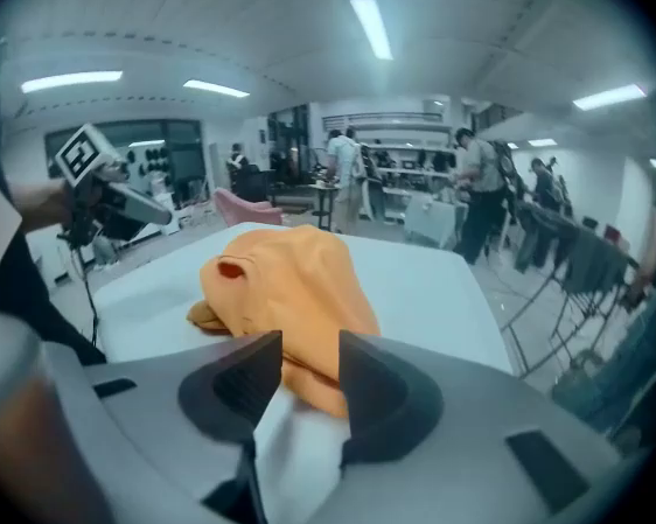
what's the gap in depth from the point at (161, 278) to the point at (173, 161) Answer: 244 centimetres
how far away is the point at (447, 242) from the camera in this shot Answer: 208 centimetres
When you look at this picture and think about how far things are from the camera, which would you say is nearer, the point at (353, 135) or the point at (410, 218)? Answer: The point at (410, 218)
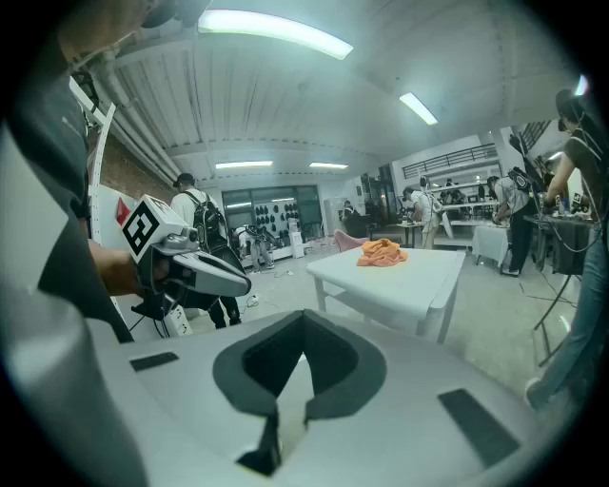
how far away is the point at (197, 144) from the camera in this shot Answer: 191 centimetres
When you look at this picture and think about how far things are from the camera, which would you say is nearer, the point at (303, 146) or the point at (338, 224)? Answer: The point at (303, 146)
